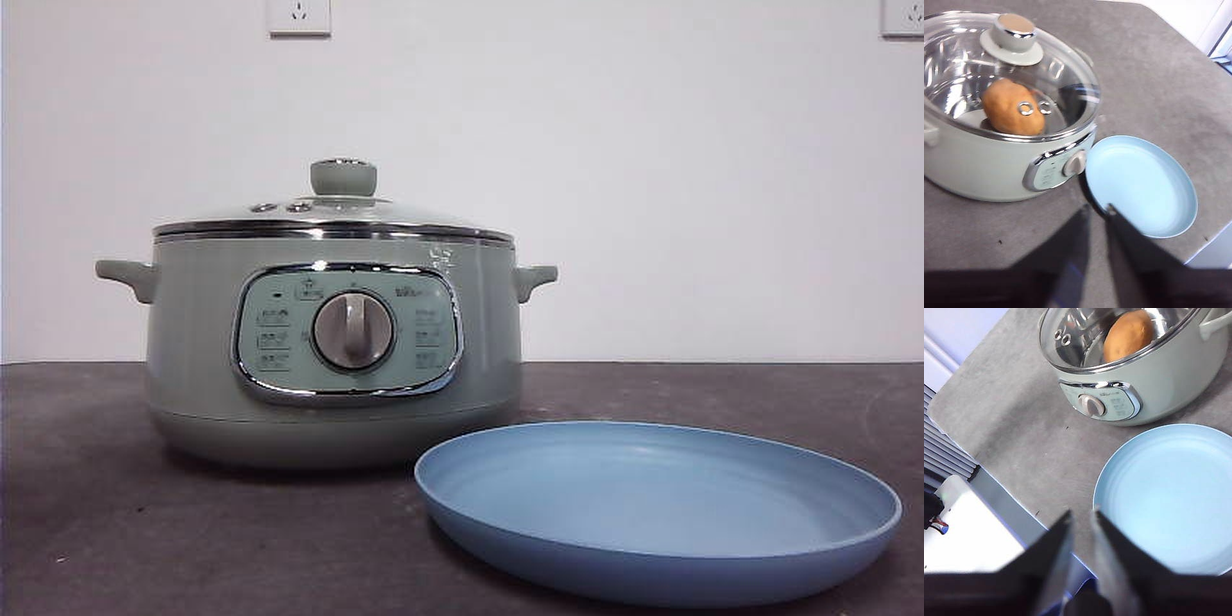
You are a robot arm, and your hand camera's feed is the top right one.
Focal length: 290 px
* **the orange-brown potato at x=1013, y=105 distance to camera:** 15 in
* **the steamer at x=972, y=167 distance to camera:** 13 in
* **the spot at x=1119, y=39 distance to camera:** 33 in
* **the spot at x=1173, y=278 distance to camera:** 2 in
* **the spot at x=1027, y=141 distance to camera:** 12 in
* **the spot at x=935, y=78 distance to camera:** 15 in
